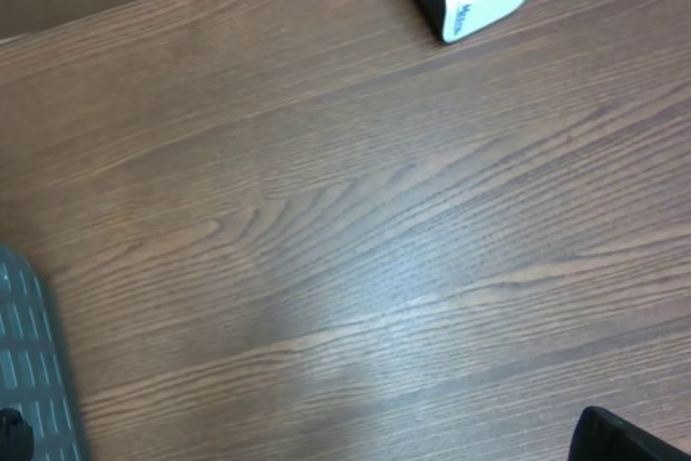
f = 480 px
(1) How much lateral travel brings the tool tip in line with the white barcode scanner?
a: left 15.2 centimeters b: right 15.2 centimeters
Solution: b
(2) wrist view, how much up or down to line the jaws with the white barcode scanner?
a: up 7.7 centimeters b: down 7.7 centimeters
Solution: a
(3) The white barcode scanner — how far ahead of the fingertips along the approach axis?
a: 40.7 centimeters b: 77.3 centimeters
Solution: a
